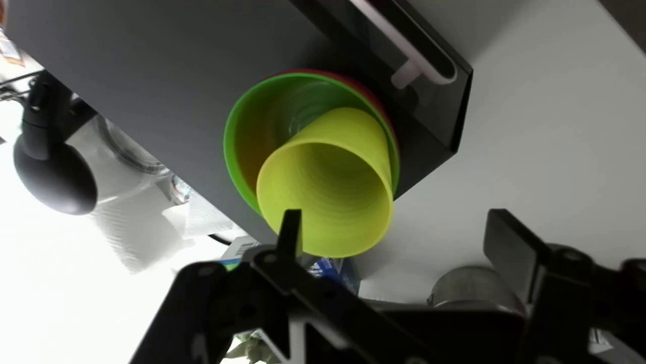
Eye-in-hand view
1. The yellow cup at (328, 197) is how far from the camera, in m? Roughly is fine.
Approximately 0.29 m.
2. What depth would a depth sensor at the camera report for the yellow-green bowl at (245, 119), in m? Roughly is fine.
0.27 m, roughly.
3. Need depth of the surface at (495, 214) from the camera. Measure in m. Roughly is fine.
Depth: 0.15 m.
4. please estimate depth for the surface at (494, 286)
Measure in m. Roughly is fine.
Roughly 0.51 m from the viewpoint.
5. How far does the surface at (67, 235) lie from the point of view of this shot, in m? Roughly is fine.
Approximately 0.76 m.
6. What distance separates the surface at (146, 313) from the camera, in m? Roughly is fine.
I'd estimate 0.88 m.
7. The surface at (451, 108) is less than 0.14 m from camera, true? Return a boolean.
false
8. Tell me the distance from the viewpoint to the surface at (130, 270). Measure in m. Roughly is fine.
That's 0.59 m.
